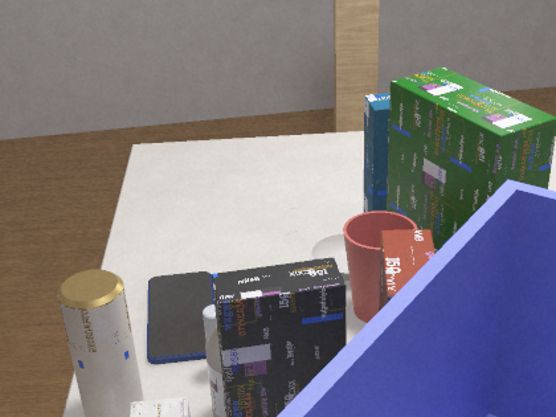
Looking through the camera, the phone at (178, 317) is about 32.5 inches away.
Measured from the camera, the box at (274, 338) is 23.5 inches away.
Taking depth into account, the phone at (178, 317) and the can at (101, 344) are 6.8 inches apart.
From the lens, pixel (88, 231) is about 99.2 inches away.
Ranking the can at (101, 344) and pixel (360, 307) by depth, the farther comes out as pixel (360, 307).
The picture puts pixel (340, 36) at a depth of 74.1 inches.
